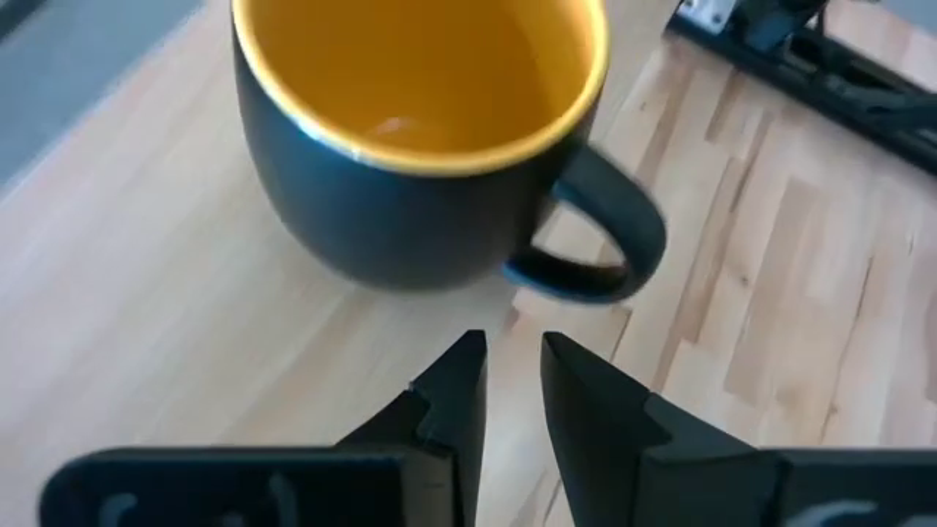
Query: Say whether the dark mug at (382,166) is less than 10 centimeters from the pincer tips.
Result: Yep.
